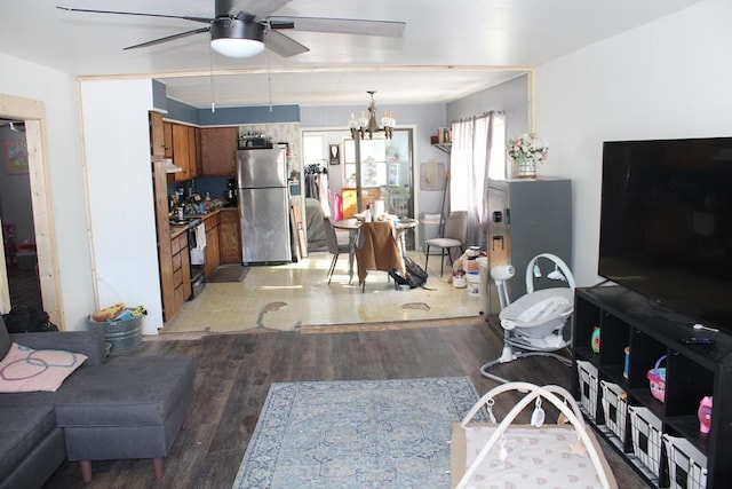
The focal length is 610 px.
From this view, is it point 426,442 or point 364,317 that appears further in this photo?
point 364,317

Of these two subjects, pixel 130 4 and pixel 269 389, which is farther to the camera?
pixel 269 389

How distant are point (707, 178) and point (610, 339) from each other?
3.47 ft

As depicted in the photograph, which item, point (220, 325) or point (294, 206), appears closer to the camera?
point (220, 325)

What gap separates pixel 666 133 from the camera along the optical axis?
352 centimetres

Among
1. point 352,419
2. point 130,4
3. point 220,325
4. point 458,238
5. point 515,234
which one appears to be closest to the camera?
point 130,4

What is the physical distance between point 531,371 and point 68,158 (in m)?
4.04

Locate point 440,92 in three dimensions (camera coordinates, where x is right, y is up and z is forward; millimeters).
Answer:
(948, 1925, 7730)

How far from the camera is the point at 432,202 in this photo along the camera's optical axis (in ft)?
31.1

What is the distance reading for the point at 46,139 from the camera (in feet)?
15.2

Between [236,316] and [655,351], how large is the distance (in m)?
4.11

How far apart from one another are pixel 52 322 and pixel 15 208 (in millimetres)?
4850

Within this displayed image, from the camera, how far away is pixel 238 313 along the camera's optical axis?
625 centimetres

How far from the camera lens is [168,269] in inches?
231

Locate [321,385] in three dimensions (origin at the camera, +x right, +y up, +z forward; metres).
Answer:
(-0.31, -0.98, 4.24)

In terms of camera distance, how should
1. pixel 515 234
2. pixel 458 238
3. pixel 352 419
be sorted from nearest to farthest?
pixel 352 419 → pixel 515 234 → pixel 458 238

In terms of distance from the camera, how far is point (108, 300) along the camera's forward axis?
5.57 meters

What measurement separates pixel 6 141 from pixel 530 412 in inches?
326

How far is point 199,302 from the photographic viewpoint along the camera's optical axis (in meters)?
6.73

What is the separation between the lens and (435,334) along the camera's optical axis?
210 inches

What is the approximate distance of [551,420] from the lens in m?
3.54

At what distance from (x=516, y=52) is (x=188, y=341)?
11.9ft

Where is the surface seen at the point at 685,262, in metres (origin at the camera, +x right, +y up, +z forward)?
(1.52, -0.09, 2.90)
